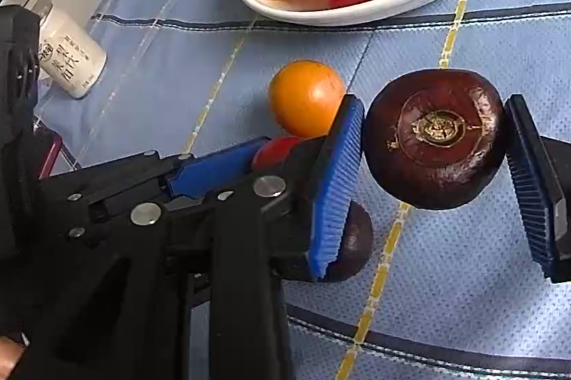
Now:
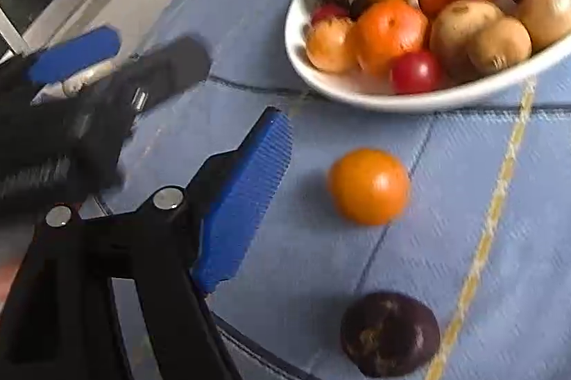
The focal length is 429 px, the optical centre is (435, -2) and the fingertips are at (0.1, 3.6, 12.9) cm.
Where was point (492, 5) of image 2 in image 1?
out of view
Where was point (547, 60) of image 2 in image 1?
out of view
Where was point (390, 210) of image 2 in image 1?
[326, 117]
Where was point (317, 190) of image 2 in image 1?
[260, 108]
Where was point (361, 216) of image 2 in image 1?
[299, 126]
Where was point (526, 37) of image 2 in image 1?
out of view
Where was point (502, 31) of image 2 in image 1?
out of view
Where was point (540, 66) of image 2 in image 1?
out of view
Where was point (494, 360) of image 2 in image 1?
[436, 267]
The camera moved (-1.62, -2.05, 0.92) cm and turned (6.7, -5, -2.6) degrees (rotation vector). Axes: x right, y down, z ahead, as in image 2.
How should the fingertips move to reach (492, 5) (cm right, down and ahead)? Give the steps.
In image 1: out of view, so can't triangulate
Estimated depth: about 23.5 cm
Right of the camera = (x - centre x) * depth / focal length = (492 - 435) * 23.5 / 429 = 3.1 cm
Down from the camera = (y - centre y) * depth / focal length = (5 - (-2)) * 23.5 / 429 = 0.4 cm
From the fingertips = (right, down, depth) - fingertips = (3.1, 0.4, 23.5) - (0.1, 3.6, 12.9) = (3.0, -3.2, 10.6) cm
Is that point where the fingertips would close? no
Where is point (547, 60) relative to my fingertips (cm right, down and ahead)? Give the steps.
In image 1: out of view, so can't triangulate
Estimated depth: about 19.1 cm
Right of the camera: about 5.2 cm
Down from the camera: about 2.9 cm
From the fingertips = (right, down, depth) - fingertips = (5.2, 2.9, 19.1) - (0.1, 3.6, 12.9) = (5.1, -0.7, 6.2) cm
Is that point where the fingertips would close? no
